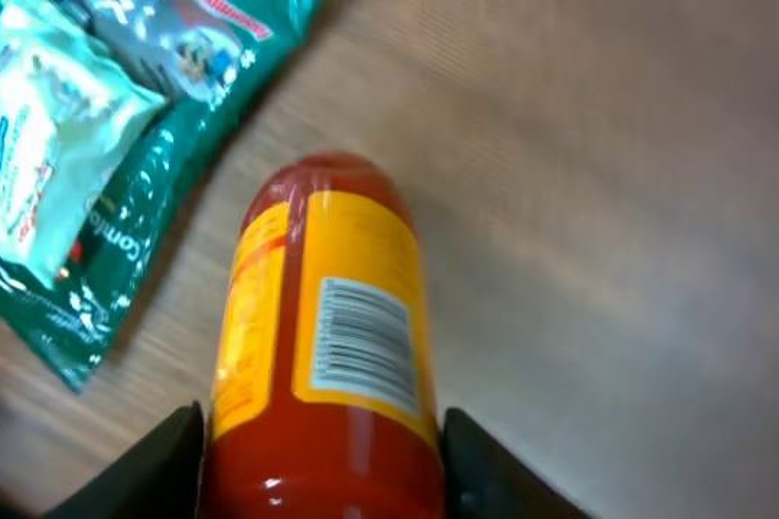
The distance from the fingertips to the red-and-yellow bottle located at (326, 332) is 2.2 centimetres.
